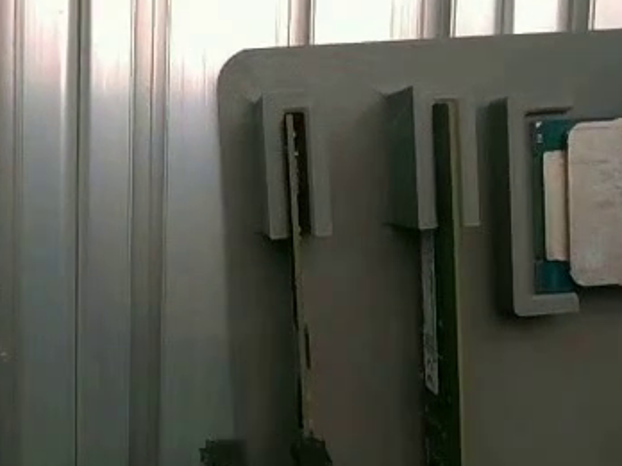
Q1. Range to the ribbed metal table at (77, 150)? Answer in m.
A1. 0.190 m.

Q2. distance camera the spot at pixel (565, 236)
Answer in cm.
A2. 19.3 cm.

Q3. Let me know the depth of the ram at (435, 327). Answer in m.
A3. 0.190 m.

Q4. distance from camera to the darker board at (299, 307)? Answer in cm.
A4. 17.7 cm.

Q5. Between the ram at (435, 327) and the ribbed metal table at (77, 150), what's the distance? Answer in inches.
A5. 4.2 in.

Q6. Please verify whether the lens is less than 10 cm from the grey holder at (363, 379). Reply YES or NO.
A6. NO.

